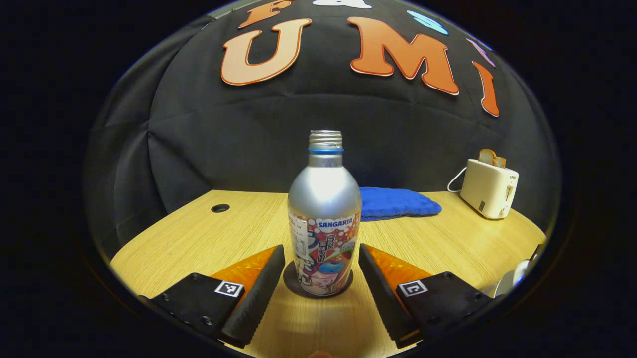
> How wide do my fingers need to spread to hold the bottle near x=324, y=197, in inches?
Probably around 2.0 in.
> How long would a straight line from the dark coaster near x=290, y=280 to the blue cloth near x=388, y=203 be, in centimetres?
approx 26.6 cm
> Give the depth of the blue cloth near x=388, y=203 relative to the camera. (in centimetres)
Approximately 32.4 cm.
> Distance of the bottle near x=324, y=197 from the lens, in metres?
It's 0.101 m away.
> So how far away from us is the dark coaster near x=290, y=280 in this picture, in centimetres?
About 15.1 cm from the camera.
